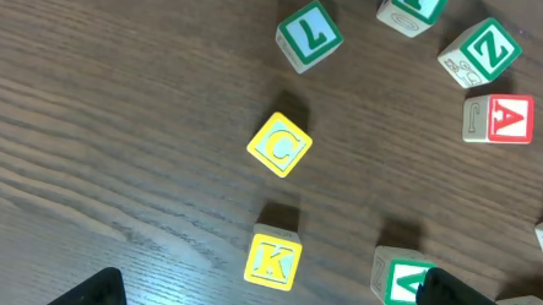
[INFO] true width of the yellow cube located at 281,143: 1 inch.
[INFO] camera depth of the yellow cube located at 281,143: 9 inches.
